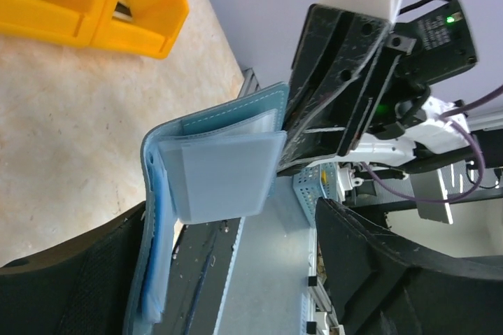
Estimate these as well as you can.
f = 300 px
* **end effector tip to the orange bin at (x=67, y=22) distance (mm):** 211
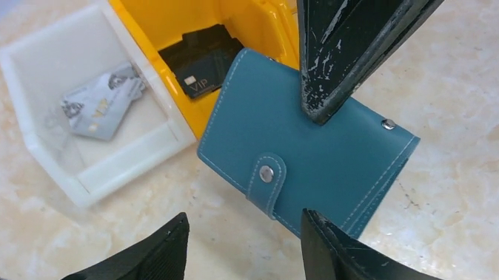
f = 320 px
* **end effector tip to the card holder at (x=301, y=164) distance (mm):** 45
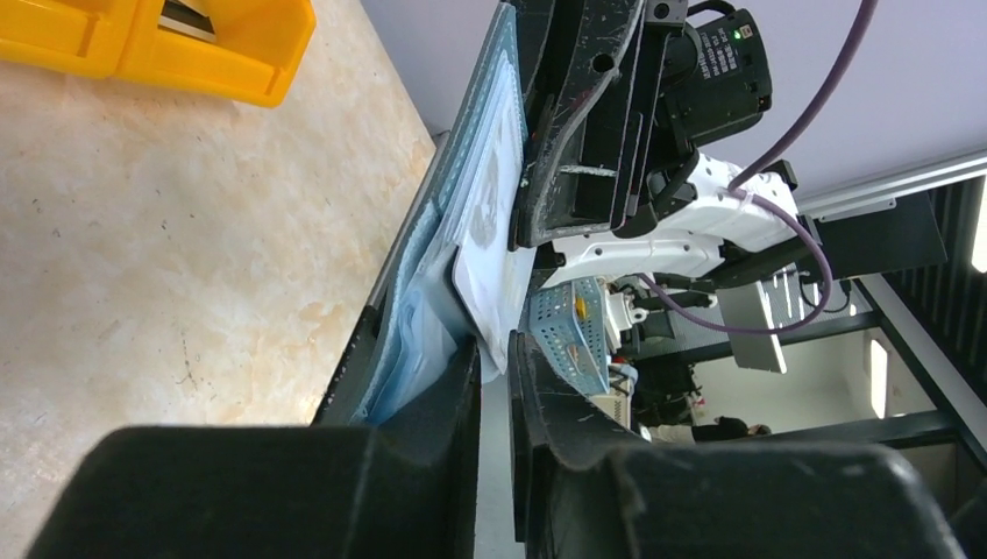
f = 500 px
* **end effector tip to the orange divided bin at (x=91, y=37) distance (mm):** 236
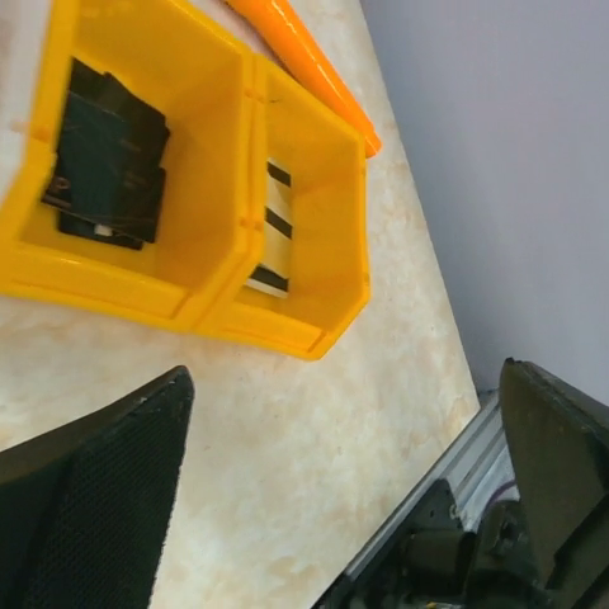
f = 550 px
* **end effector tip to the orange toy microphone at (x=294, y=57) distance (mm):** 413
